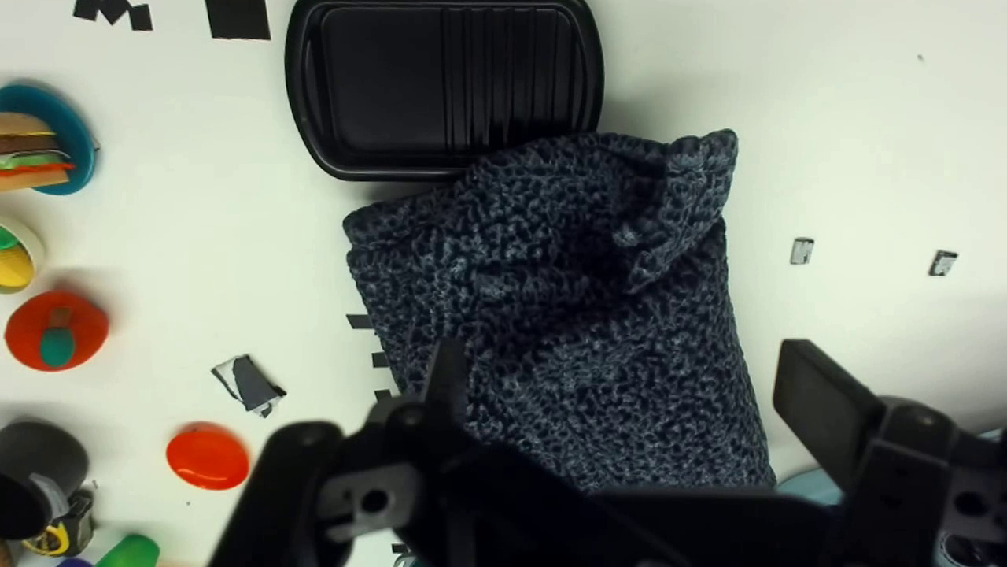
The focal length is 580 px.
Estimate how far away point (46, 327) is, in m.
0.57
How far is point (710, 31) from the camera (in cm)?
46.9
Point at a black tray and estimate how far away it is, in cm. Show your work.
Location: (431, 81)
Edges: (288, 90), (603, 90)
Size in the image = 603 - 288 = 315 px
Physical size ~ 25.9 cm
Depth = focal length * physical size / size in the image = 580 * 25.9 / 315 = 47.7 cm
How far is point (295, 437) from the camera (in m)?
0.11
